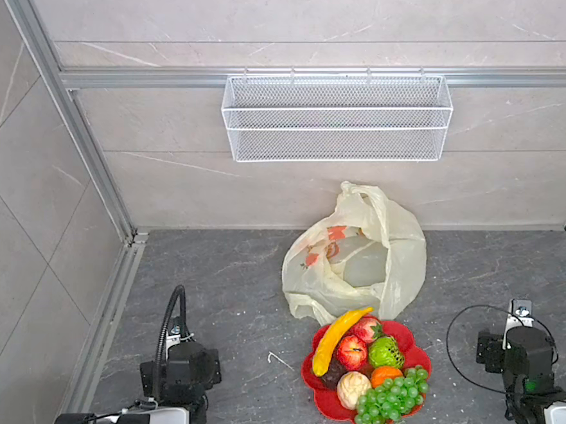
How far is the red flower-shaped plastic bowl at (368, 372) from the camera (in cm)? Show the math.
Endpoints: (309, 350), (427, 393)
True size ≈ 23.7 cm
Apparent size = sqrt((427 - 309)^2 + (393 - 350)^2) = 126 px
Focal length ≈ 470 px
Distance from the camera = focal length * true size / apparent size = 470 * 23.7 / 126 = 88.4 cm
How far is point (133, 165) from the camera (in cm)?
110.3
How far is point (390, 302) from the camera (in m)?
1.033
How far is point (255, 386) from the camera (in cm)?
95.4
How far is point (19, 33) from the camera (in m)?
0.841
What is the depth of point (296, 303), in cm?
100.6
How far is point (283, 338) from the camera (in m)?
1.021
